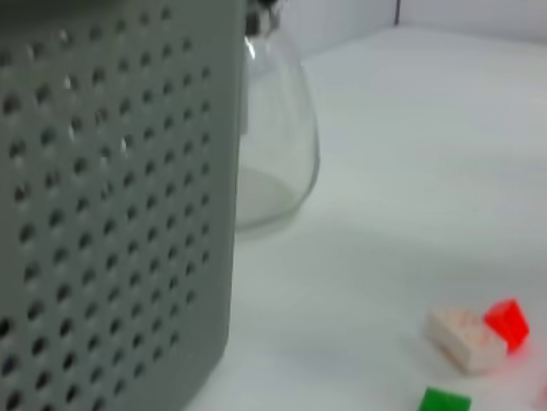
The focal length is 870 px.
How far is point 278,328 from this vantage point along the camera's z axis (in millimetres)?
363

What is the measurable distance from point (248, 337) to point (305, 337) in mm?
24

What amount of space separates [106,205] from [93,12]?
0.167 ft

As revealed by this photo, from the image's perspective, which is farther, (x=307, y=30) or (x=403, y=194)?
(x=307, y=30)

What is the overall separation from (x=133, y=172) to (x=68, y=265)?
1.33 inches

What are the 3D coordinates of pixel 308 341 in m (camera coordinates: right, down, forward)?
(0.014, 0.056, 0.356)

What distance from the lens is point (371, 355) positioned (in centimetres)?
34.7

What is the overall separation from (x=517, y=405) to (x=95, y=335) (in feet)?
0.540

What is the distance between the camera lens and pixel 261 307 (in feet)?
1.245

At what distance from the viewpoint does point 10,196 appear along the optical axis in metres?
0.197

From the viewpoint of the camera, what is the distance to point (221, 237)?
297 mm

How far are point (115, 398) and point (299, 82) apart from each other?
24.3 cm

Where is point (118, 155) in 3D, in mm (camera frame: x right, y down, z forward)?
(-41, -13, 231)

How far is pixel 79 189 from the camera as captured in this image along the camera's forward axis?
0.219m

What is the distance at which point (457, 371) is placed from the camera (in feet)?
1.114

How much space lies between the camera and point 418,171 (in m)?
0.542

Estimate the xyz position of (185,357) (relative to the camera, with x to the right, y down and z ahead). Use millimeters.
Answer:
(-30, 51, 291)

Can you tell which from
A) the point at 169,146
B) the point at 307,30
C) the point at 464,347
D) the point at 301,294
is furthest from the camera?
the point at 307,30

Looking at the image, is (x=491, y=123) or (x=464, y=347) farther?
(x=491, y=123)

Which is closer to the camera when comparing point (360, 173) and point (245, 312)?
point (245, 312)

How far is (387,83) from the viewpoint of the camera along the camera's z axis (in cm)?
72.9

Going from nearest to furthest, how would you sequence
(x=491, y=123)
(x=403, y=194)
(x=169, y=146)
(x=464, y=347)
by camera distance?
(x=169, y=146) < (x=464, y=347) < (x=403, y=194) < (x=491, y=123)

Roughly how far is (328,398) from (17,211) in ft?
0.523
